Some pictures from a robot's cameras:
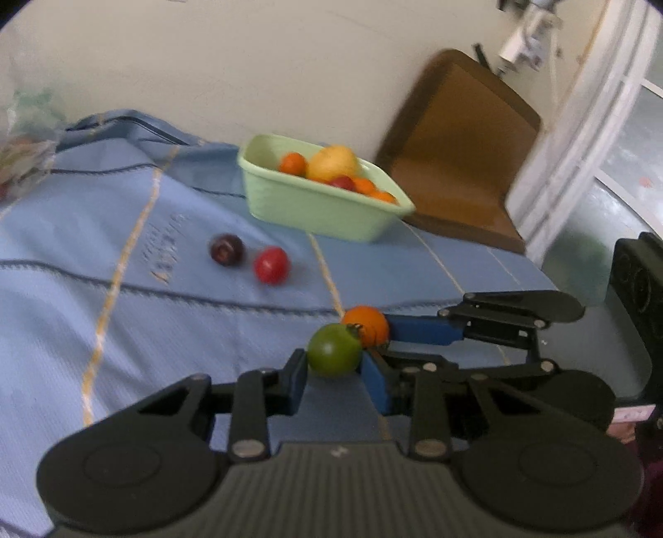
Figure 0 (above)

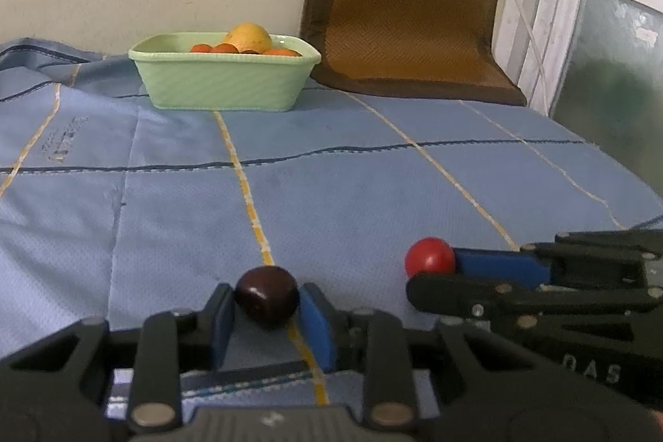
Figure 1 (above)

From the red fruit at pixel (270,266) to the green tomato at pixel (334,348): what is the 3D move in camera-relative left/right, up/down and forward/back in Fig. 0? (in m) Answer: Right 0.045 m, down 0.045 m and back 0.053 m
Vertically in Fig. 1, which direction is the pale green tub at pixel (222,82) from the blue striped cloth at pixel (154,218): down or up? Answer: Up
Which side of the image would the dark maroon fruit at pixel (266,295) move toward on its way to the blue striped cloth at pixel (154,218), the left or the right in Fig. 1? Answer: Left
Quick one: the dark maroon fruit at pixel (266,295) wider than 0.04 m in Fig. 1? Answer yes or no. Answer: No
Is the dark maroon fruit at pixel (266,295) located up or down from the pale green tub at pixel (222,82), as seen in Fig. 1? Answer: Down
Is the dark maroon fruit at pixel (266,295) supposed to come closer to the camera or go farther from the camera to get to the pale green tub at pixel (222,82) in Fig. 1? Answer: Farther
